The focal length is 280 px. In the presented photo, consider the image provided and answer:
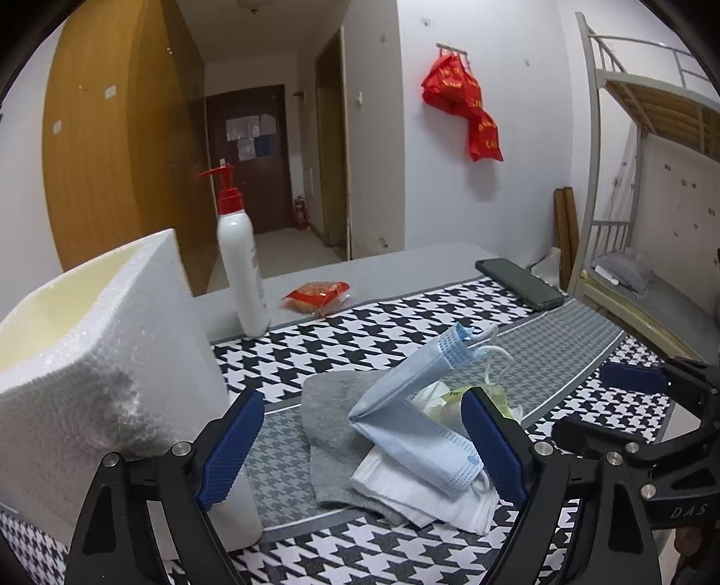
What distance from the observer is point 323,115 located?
2.25 meters

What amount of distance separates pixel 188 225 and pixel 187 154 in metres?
0.70

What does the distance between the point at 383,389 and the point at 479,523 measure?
0.370ft

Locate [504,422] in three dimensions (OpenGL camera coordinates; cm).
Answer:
(5.0, -4.3, -7.9)

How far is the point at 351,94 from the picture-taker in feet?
5.11

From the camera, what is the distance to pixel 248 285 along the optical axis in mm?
288

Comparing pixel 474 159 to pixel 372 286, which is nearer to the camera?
pixel 372 286

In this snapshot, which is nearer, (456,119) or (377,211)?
(456,119)

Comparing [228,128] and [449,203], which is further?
[228,128]

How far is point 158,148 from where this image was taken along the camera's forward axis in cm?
117.0

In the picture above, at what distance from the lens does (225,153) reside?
296.7cm

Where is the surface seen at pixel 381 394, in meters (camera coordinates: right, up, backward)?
(0.013, -0.059, -0.155)

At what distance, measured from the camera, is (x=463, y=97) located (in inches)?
40.10

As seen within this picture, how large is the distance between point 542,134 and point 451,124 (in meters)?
0.85

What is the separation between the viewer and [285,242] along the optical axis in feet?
10.24

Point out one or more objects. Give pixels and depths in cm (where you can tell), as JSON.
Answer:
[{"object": "folded blue face mask", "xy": [405, 406], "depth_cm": 17.9}, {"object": "bunk bed", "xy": [635, 173]}, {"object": "white mask", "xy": [419, 493], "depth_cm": 13.6}, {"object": "dark phone", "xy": [521, 283], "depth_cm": 38.3}, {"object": "white pump bottle", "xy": [241, 265], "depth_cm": 27.6}, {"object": "yellow-green tissue pack", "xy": [502, 404]}]

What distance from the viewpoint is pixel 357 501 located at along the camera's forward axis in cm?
14.1

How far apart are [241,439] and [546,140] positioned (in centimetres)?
222.1
